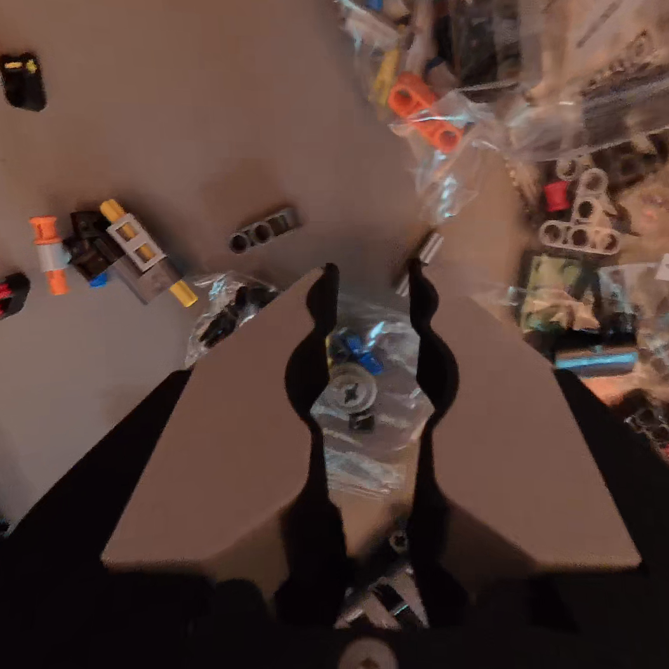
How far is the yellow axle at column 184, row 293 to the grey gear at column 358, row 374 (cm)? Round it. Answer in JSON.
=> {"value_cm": 6}
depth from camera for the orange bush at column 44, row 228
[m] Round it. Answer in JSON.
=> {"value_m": 0.16}
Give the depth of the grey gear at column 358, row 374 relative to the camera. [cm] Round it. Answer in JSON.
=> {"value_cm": 17}
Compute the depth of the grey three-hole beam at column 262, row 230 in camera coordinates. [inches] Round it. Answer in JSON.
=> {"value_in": 6}
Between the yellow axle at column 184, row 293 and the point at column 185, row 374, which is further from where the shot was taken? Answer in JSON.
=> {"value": "yellow axle at column 184, row 293"}
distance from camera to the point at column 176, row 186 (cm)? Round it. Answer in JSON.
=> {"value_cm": 17}
